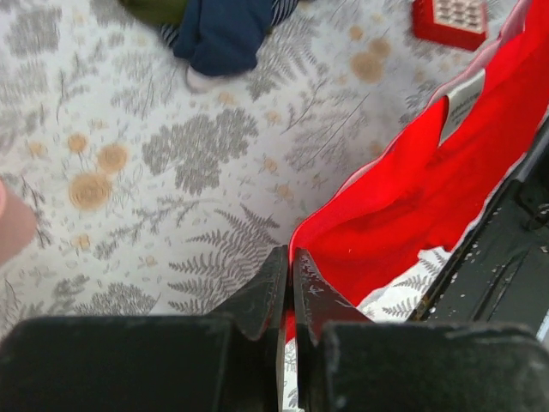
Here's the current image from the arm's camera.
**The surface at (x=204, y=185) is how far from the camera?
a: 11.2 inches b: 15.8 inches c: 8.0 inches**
b

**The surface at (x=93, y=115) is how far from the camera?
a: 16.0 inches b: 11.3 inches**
a

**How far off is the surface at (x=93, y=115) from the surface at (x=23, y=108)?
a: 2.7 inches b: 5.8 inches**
a

